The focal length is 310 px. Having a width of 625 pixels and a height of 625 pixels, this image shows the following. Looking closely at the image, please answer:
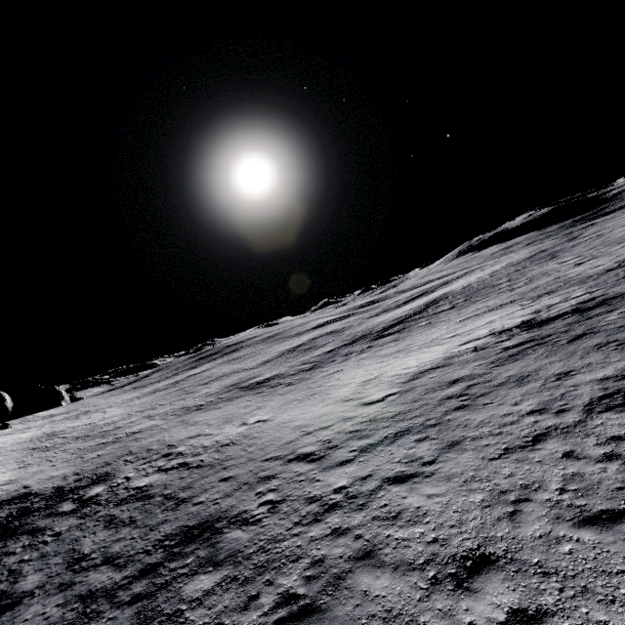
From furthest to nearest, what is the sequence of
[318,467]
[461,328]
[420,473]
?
[461,328] > [318,467] > [420,473]

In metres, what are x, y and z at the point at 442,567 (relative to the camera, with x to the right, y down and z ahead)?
(2.42, 4.74, 5.80)

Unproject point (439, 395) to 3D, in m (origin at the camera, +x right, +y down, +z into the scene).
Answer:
(5.40, 3.50, 13.24)

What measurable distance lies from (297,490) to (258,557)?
8.06 ft

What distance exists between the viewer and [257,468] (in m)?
13.1

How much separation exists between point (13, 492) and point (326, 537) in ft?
81.4

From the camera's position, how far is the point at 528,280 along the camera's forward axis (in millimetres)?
27609

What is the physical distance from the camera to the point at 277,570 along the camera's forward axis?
24.0 ft

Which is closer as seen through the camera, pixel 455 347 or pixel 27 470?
pixel 455 347

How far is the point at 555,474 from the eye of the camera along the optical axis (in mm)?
6855

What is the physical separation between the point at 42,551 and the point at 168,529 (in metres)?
6.43

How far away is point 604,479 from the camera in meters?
6.24

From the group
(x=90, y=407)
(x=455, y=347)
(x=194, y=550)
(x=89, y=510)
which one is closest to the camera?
(x=194, y=550)

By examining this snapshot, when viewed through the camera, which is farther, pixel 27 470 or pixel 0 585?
pixel 27 470

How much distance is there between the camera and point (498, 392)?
11523 mm

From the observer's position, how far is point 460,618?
4.90 m

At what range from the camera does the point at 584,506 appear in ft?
19.2

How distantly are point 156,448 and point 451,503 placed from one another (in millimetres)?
19790

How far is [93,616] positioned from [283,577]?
572 centimetres

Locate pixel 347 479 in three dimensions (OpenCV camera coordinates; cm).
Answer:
(109, 522, 979)

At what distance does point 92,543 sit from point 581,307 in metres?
25.3

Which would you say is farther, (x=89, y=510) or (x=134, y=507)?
(x=89, y=510)

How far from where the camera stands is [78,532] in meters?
13.2
